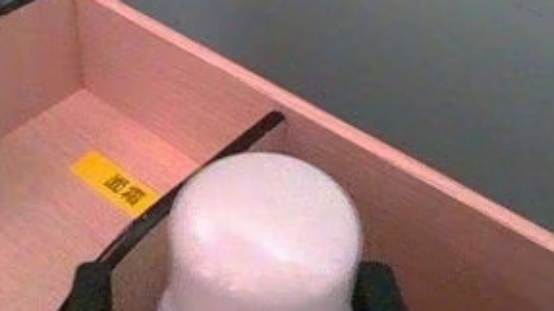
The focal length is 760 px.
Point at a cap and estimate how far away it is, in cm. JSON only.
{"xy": [261, 254], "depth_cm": 13.2}
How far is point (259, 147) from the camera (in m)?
0.245
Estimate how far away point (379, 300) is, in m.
0.148
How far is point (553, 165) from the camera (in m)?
0.306
